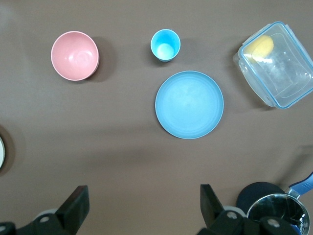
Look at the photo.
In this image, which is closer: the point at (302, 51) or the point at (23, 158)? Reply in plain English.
It's the point at (302, 51).

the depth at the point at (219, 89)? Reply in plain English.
Its depth is about 21.7 inches.

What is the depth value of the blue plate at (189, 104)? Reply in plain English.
Around 22.4 inches.

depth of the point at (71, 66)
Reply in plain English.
Its depth is about 22.0 inches.

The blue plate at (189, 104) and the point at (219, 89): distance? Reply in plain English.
About 3.8 inches, straight-line.

